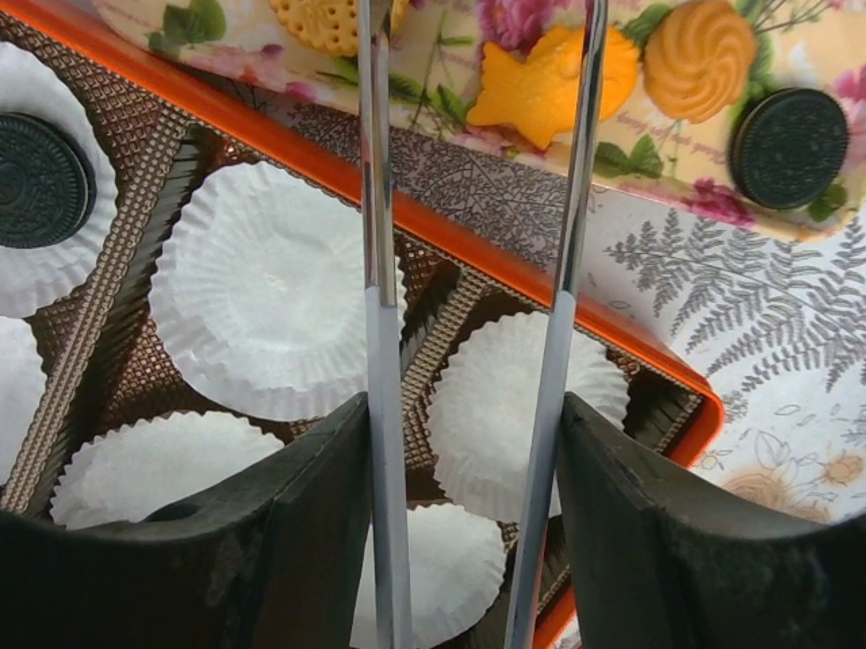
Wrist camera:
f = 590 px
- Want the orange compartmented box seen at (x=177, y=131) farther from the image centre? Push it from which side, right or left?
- right
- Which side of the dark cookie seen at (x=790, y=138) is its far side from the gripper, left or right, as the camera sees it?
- right
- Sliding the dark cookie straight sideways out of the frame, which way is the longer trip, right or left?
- left
